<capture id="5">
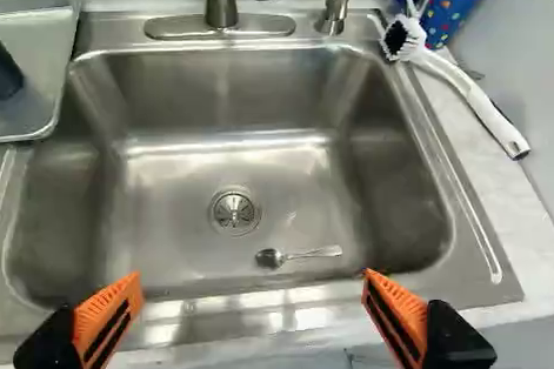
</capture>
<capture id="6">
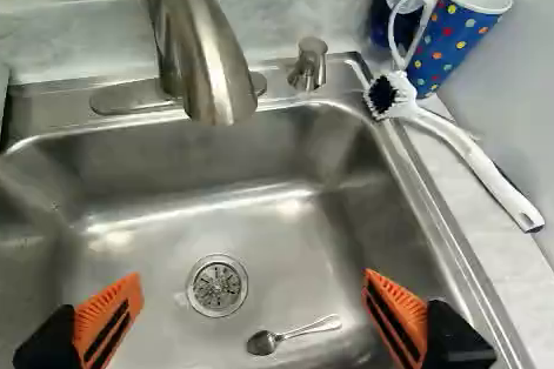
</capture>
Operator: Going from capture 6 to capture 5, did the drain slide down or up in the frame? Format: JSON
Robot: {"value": "up"}
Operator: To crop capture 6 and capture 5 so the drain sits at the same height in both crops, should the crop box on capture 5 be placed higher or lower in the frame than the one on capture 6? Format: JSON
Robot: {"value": "higher"}
